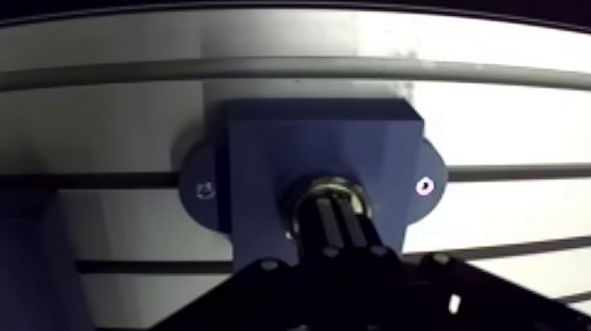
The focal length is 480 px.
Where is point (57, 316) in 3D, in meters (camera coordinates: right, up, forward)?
(-0.130, -0.084, 0.228)

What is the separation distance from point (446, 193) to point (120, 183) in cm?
15.5

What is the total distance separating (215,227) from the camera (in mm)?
203

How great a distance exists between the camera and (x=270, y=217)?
18.8 centimetres

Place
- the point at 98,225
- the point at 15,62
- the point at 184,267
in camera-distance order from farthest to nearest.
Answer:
the point at 184,267 → the point at 98,225 → the point at 15,62

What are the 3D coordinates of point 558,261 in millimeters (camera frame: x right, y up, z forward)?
(164, -58, 258)

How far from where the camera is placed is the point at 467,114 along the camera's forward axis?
205 millimetres

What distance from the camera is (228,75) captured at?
18.9 cm

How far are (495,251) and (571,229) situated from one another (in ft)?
0.174

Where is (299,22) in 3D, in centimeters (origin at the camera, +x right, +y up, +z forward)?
(0.2, 5.5, 17.9)

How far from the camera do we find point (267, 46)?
18.2 centimetres

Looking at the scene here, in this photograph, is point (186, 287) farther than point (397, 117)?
Yes

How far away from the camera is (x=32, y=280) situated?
21.5 cm

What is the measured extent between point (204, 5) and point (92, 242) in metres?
0.126

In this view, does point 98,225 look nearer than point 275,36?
No

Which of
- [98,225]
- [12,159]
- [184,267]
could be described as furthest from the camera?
[184,267]

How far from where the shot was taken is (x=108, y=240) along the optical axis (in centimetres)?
21.5

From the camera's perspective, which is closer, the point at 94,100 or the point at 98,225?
the point at 94,100

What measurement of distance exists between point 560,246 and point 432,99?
0.141 m

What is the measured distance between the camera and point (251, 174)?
17.9 centimetres

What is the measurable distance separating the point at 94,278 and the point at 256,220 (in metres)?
0.103

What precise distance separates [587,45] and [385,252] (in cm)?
15.6

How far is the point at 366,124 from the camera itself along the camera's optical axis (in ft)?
0.580
